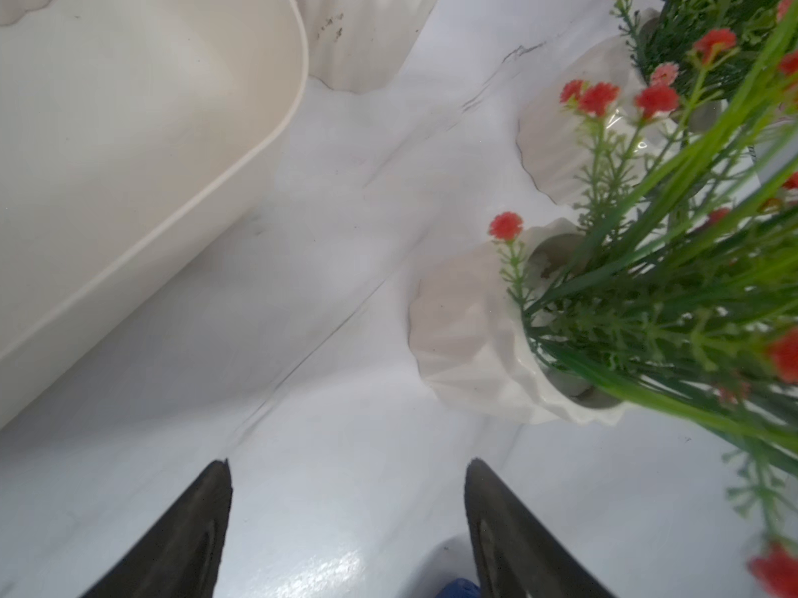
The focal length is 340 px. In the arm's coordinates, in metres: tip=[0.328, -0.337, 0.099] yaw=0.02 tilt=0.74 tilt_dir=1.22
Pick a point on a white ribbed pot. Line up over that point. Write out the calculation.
White ribbed pot: at (361, 34)
Spot straight below the gripper: (297, 429)
Gap right in the picture ≈ 0.021 m
Gap up in the picture ≈ 0.194 m
Picture right, in the arm's axes = (cos(yaw), sin(yaw)) = (cos(0.02), sin(0.02)) = (1.000, 0.020)
Picture up, in the arm's axes = (-sin(yaw), cos(yaw)) = (-0.020, 1.000)
Move = gap right * picture right + gap up * picture up = 0.021 * (1.000, 0.020) + 0.194 * (-0.020, 1.000) = (0.017, 0.194) m
Target = tip + move = (0.328, -0.337) + (0.017, 0.194) = (0.345, -0.143) m
Length of the move = sqrt(0.017^2 + 0.194^2) = 0.195 m
Lined up before moving (within 0.02 m)? 0.195 >= 0.02, so no
